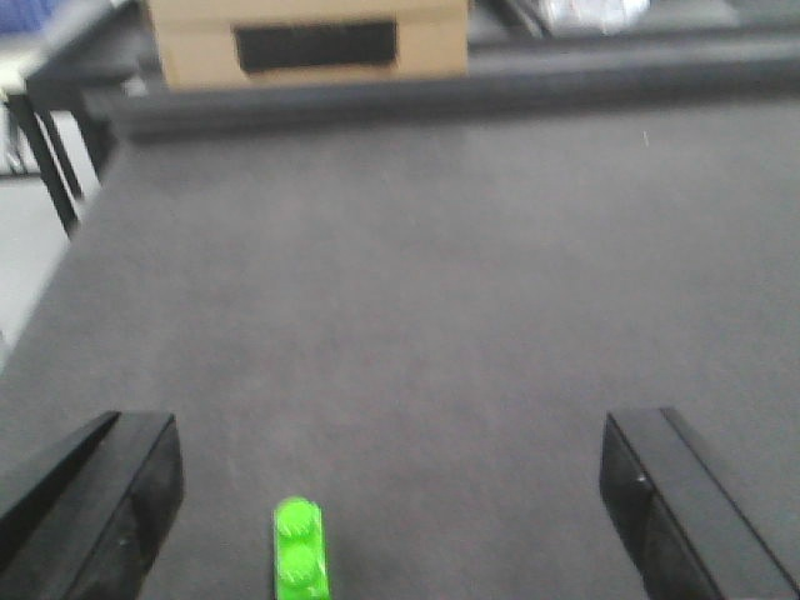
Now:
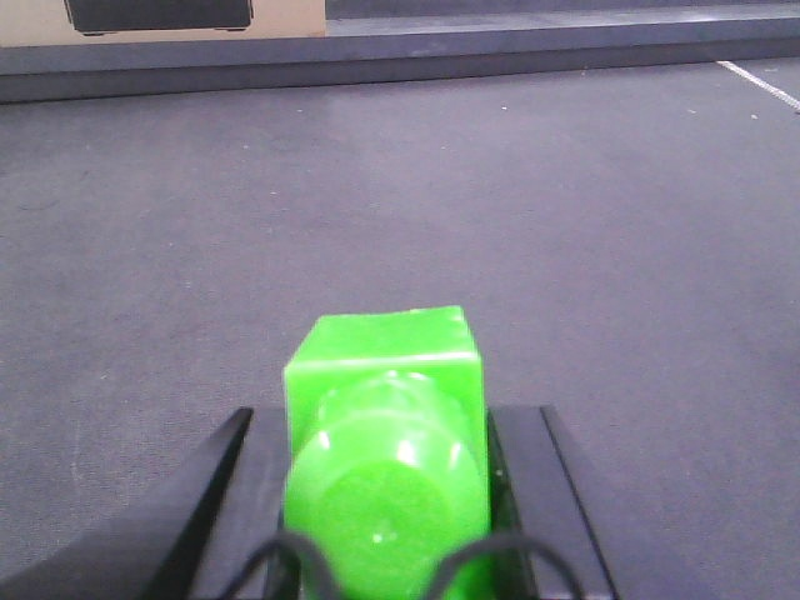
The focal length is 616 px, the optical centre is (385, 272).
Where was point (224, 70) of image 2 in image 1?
[368, 105]
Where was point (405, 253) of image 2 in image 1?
[539, 282]
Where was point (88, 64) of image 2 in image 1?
[251, 102]
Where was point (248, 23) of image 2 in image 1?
[392, 61]
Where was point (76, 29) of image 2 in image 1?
[242, 70]
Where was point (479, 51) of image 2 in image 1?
[620, 81]
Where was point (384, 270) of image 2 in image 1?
[517, 298]
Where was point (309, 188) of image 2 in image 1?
[445, 216]
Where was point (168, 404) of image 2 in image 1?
[313, 411]
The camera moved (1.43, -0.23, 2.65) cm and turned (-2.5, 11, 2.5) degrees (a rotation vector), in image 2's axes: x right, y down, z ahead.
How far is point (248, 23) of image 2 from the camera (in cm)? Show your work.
Same point in image 1: (392, 61)
Lens distortion: small
With the camera's turn undone = (392, 61) rotated by (2.5, -11, -2.5) degrees = (261, 29)
Shift in x = 261 - 248 = 13 px
Pixels from centre = 261 - 385 = -124 px
Depth = (focal length · move right - pixels from centre · move ahead) / shift = (616 · 1.43 - (-124) · 2.65) / 13 = (880.88 - (-328.6)) / 13 = 1209.48 / 13 = 93.0 cm
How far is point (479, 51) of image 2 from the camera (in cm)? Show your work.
Same point in image 1: (620, 81)
Lens distortion: small
With the camera's turn undone = (620, 81) rotated by (2.5, -11, -2.5) degrees = (486, 54)
Shift in x = 486 - 479 = 7 px, too small to triangulate
Depth by eye ≈ 104.5 cm
